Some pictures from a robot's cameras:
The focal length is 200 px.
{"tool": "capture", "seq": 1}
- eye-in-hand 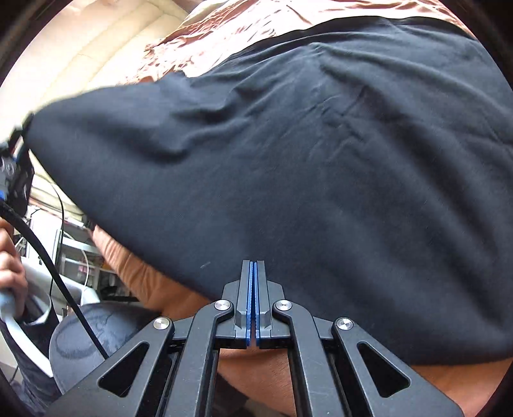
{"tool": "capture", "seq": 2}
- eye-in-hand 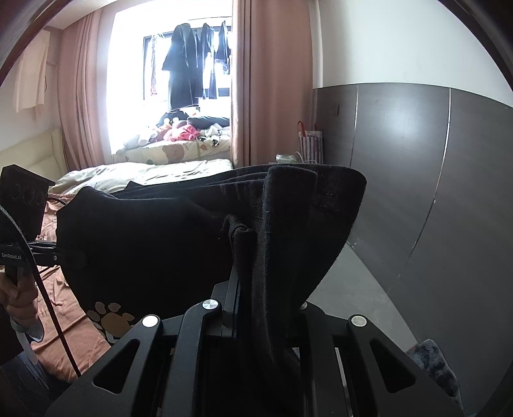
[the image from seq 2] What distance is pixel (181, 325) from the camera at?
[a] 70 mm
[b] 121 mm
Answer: a
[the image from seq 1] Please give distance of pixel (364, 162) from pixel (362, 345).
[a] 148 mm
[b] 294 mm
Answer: a
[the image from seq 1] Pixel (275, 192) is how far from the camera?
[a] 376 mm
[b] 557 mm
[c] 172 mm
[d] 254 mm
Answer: c
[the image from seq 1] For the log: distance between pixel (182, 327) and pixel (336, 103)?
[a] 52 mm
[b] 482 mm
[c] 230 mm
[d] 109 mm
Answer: c
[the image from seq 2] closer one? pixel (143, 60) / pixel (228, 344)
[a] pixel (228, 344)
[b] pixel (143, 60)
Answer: a
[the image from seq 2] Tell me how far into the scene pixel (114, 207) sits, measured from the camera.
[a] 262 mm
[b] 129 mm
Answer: b
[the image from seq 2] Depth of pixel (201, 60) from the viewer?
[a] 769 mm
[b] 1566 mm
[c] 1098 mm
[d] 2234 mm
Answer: b
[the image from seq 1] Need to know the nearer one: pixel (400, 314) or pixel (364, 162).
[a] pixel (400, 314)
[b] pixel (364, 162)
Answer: a
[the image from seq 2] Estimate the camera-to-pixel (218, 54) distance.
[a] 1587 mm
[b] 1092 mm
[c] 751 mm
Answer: a
